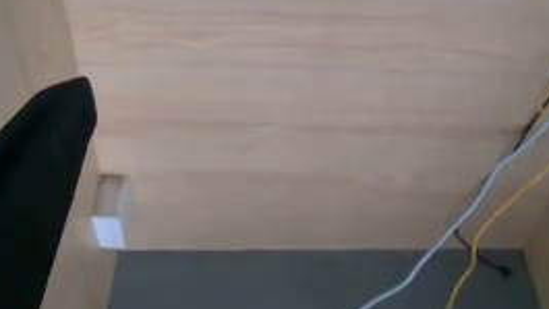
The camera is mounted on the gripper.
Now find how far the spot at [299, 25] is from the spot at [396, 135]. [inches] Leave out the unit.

9.4

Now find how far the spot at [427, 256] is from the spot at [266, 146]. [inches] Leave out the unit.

14.2

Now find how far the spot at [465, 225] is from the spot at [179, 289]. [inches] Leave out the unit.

18.2

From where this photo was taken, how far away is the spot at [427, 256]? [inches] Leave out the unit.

43.6

